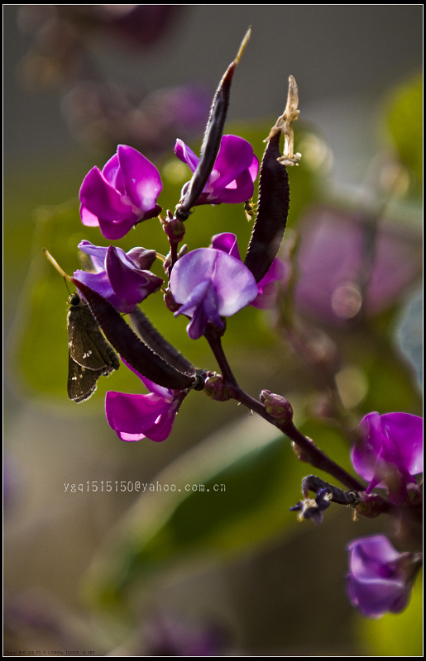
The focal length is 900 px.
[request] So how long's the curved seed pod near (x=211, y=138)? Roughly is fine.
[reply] ~0.04 meters
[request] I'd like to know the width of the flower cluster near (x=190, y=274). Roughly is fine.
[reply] ~0.04 meters
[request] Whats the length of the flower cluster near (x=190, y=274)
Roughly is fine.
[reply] ~0.06 meters
